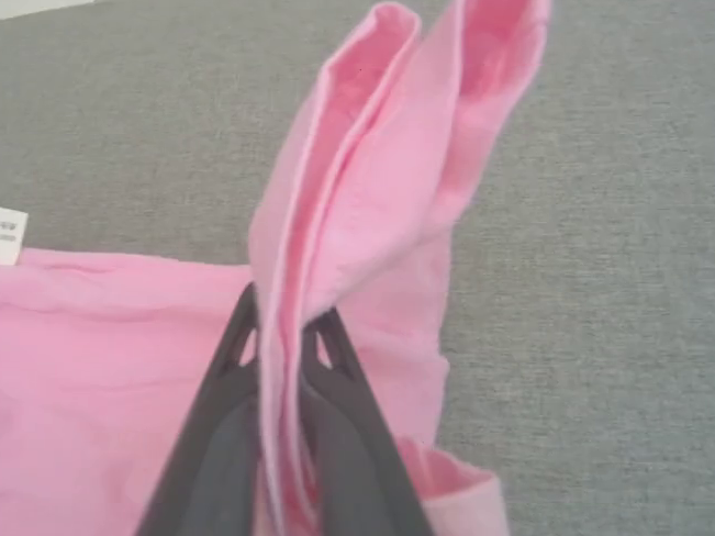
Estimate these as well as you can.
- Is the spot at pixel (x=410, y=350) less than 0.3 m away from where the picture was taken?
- Yes
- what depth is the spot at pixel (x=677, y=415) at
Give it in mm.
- 184 mm
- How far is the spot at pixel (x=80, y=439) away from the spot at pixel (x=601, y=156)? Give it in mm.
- 223 mm
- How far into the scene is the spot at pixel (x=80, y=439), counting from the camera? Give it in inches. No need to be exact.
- 7 in
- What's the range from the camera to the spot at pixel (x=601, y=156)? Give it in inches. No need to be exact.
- 9 in
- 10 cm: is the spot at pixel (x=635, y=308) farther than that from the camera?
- Yes
